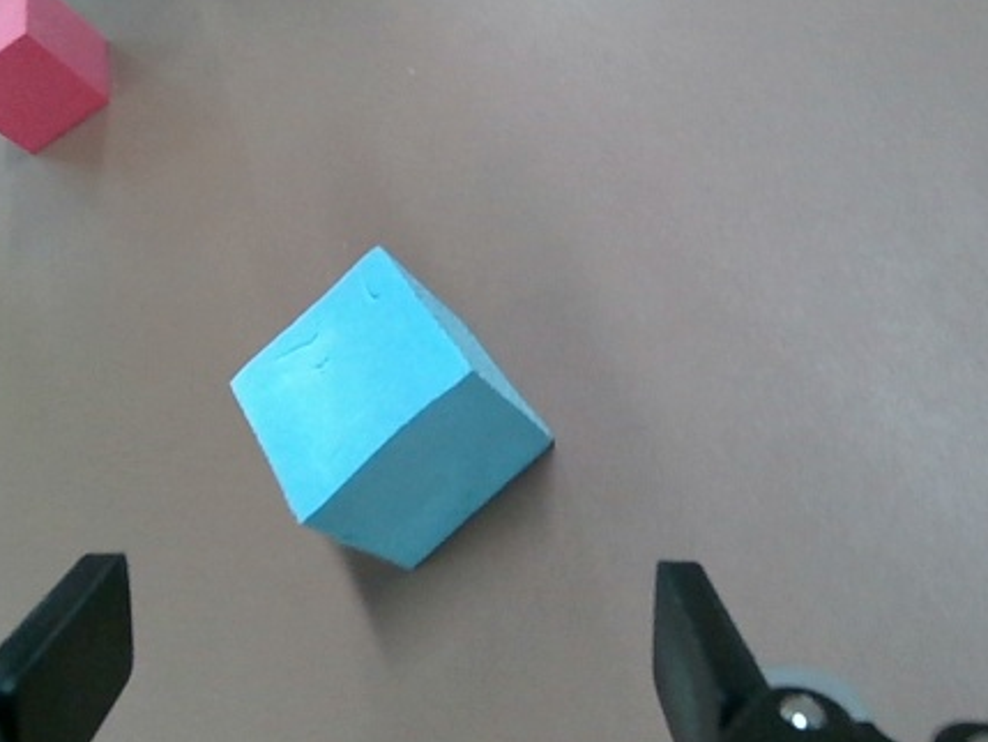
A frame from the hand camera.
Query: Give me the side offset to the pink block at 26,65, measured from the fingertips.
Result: left by 215 mm
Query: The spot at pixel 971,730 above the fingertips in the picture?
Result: no
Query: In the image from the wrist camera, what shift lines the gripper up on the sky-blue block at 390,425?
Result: left by 7 mm / up by 5 mm
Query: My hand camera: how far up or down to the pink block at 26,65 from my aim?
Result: up by 123 mm
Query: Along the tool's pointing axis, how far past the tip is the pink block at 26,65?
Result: 323 mm
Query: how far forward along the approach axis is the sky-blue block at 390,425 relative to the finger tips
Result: 76 mm
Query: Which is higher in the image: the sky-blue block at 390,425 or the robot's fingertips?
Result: the sky-blue block at 390,425
